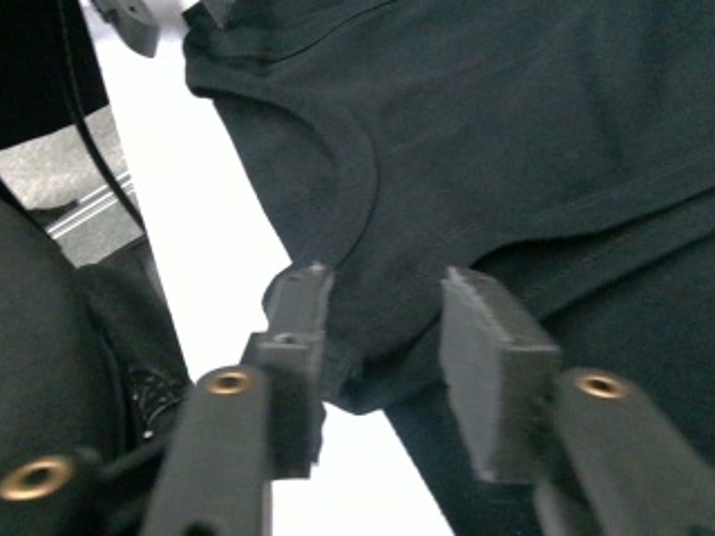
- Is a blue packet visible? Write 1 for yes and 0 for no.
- 0
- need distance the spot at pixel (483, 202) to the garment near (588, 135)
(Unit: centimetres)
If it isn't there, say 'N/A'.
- 4.4 cm
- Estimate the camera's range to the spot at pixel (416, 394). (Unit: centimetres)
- 13.8 cm
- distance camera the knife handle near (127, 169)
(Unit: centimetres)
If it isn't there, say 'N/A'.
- N/A
